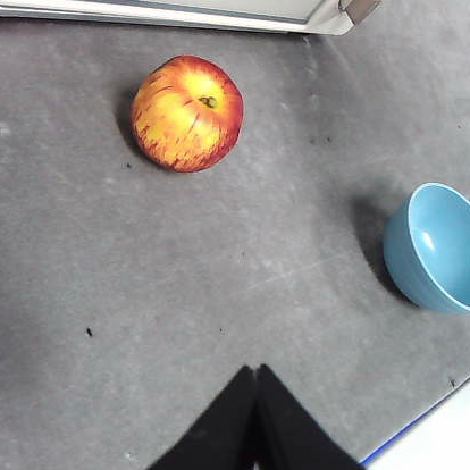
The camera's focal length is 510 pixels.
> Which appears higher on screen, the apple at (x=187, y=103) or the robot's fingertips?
The apple at (x=187, y=103)
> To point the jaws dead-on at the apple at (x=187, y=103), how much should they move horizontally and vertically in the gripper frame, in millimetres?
Left 44 mm, up 46 mm
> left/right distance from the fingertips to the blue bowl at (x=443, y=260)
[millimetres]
Right 182 mm
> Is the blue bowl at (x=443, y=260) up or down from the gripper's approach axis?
Down
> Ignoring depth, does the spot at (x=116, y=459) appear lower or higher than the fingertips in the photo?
Lower
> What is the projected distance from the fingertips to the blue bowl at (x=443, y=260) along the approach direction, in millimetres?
367 mm
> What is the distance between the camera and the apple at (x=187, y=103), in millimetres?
328 mm
